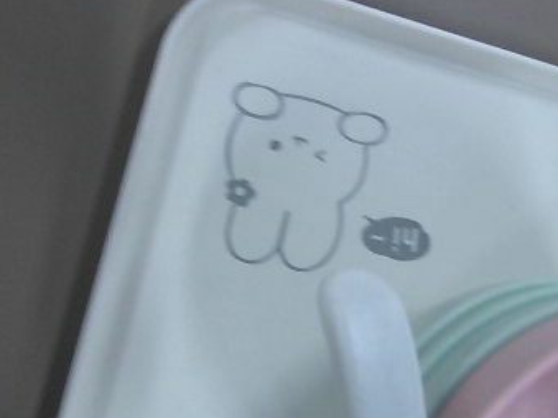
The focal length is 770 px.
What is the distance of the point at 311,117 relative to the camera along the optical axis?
27.7cm

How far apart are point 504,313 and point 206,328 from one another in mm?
101

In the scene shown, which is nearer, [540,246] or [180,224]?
[180,224]

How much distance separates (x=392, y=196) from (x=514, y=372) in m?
0.100

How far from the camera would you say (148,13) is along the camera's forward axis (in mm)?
262

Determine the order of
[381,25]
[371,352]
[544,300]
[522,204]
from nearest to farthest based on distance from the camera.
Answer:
1. [371,352]
2. [544,300]
3. [381,25]
4. [522,204]

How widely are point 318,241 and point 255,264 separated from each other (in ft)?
0.080

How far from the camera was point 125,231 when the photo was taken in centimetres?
25.7

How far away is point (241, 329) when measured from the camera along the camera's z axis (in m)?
0.273

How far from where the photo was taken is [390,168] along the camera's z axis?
0.286 metres

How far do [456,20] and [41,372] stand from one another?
0.196 metres

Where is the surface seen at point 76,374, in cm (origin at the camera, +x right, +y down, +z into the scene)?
(-6.4, 5.2, 25.5)

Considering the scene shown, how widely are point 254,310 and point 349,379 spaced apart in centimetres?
12.7

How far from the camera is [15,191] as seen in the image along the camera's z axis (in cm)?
25.4

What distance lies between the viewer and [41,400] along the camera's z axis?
0.260 metres

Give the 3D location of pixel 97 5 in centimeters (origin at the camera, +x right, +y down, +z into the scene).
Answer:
(-6.1, -6.8, 25.8)

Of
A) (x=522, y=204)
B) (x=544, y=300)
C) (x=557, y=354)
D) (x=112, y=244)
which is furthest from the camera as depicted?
(x=522, y=204)

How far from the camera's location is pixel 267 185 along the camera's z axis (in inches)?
10.77

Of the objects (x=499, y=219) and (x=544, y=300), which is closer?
(x=544, y=300)

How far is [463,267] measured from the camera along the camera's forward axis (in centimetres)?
29.5

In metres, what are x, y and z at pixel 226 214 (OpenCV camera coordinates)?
(-0.018, 0.002, 0.270)

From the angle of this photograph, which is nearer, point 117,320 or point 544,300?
point 544,300

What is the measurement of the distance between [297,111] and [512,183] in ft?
0.306
